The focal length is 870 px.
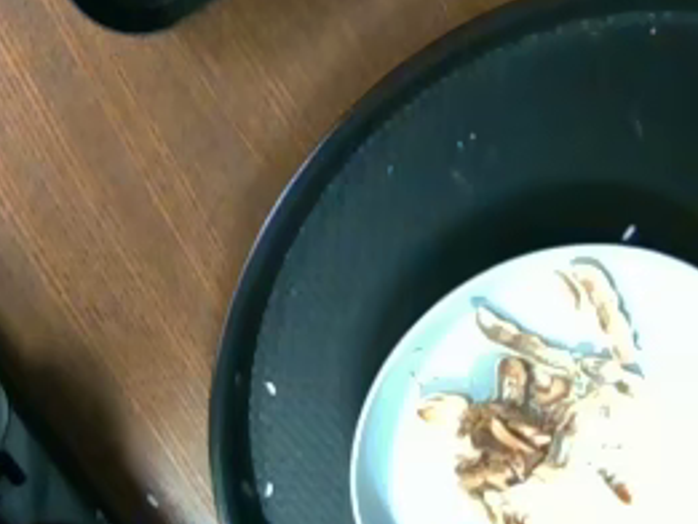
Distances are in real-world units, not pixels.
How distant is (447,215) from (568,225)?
2.00 inches

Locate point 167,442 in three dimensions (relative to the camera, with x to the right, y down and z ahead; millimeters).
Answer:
(-76, 75, 364)

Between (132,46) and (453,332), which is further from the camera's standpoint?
(453,332)

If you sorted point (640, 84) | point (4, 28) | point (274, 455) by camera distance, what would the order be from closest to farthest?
point (4, 28), point (640, 84), point (274, 455)

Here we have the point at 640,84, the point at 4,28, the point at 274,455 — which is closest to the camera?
the point at 4,28

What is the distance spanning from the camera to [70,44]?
31.9 cm

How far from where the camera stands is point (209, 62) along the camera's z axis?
1.073 feet

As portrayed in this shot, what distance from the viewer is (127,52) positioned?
0.322 meters

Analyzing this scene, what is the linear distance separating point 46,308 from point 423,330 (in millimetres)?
151

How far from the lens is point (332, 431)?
36.9 cm

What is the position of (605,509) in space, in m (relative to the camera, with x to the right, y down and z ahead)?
(0.111, 0.107, 0.387)

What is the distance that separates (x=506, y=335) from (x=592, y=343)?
1.46 inches

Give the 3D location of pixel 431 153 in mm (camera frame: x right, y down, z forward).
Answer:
(32, -43, 344)

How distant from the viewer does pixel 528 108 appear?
0.344 m

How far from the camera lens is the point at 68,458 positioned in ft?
1.135

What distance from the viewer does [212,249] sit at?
13.61 inches

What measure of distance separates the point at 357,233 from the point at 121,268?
0.095m

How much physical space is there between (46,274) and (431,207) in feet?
0.509

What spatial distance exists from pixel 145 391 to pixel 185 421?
2.1 cm

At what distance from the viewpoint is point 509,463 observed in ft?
1.221

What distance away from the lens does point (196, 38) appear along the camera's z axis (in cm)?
32.4

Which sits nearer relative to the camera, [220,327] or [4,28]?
[4,28]

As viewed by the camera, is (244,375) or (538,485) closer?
(244,375)
